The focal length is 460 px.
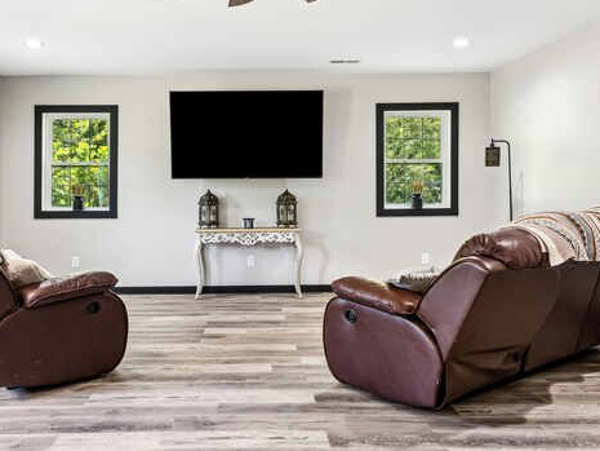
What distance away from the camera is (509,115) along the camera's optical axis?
17.6 feet

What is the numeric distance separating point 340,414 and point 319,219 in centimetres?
335

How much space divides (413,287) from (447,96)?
393 centimetres

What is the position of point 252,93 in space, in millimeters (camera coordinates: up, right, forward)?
(1506, -551, 5216)

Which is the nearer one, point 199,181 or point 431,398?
point 431,398

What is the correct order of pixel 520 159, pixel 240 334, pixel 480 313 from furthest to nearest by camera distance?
pixel 520 159 > pixel 240 334 > pixel 480 313

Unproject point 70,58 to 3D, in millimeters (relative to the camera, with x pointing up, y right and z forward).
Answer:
(1734, -2390, 4568)

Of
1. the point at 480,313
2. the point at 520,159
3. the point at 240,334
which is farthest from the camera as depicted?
the point at 520,159

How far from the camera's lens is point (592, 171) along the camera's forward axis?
4.15 m

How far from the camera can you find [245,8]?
352 centimetres

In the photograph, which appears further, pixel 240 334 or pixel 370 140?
pixel 370 140

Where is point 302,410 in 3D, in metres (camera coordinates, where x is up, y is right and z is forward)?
(-0.97, 0.01, 2.45)

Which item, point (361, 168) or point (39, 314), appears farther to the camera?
point (361, 168)

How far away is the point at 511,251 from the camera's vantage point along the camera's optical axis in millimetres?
2138

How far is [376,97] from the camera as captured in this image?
5613 mm

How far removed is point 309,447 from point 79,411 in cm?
122

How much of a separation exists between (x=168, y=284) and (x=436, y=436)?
12.8 feet

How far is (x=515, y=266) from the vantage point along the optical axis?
2.16 m

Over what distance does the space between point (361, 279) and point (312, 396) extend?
710 millimetres

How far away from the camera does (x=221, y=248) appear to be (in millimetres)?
5470

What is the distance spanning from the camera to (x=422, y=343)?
2.28 m

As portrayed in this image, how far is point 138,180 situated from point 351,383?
376 centimetres

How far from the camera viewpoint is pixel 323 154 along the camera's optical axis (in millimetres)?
5540
